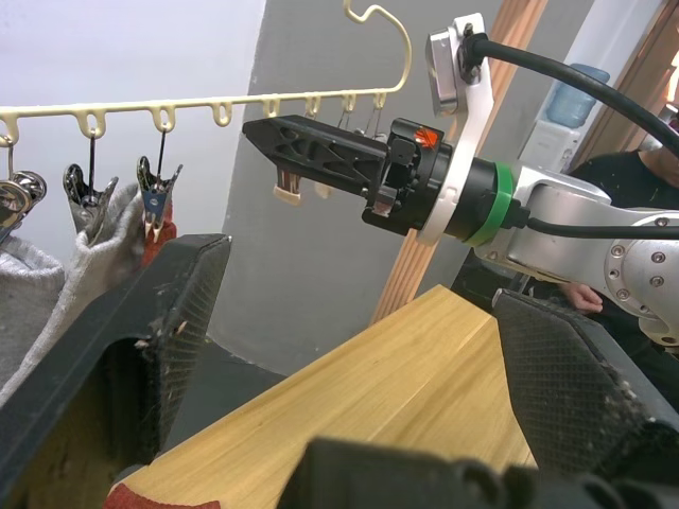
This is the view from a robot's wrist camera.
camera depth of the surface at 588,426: 6.9 centimeters
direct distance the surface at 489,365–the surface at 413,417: 13.3 centimeters
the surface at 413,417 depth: 40.2 centimeters
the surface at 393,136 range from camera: 20.8 centimeters
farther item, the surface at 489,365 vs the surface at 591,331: the surface at 489,365
